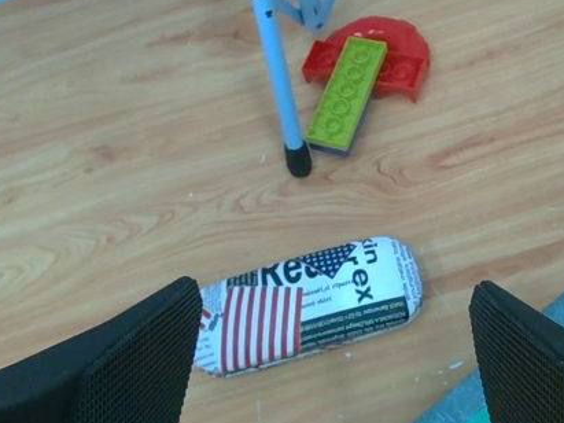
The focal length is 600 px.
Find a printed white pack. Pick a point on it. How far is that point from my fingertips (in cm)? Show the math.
Where the fingertips would meet: pixel (331, 292), depth: about 14.9 cm
Printed white pack: pixel (334, 295), depth: about 37.5 cm
Forward = object depth - fingertip depth = 37.5 - 14.9 = 22.6 cm
Right of the fingertips: about 0.1 cm
Down from the fingertips: about 3.0 cm
Distance = sqrt(forward^2 + right^2 + down^2) = sqrt(22.6^2 + 0.1^2 + 3.0^2) = 22.8 cm
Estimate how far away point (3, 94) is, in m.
0.569
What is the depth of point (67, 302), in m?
0.454
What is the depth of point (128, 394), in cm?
10.1
